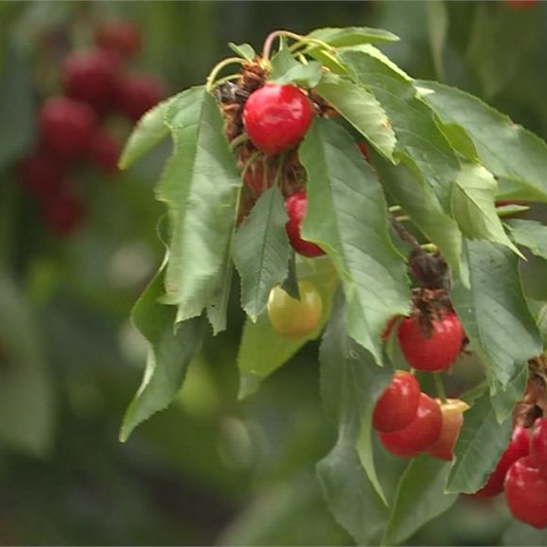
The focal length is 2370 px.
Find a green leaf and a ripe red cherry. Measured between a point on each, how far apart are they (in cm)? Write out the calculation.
Green leaf: pixel (353, 233), depth ≈ 68.4 cm
Ripe red cherry: pixel (535, 495), depth ≈ 76.3 cm
Difference in the image plane ≈ 9.9 cm
Depth difference = 76.3 - 68.4 = 7.9 cm
Distance = √(difference in the image plane² + depth difference²) = √(9.9² + 7.9²) = 12.7 cm
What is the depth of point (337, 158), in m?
0.696
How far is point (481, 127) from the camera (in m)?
0.732
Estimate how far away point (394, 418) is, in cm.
76.1
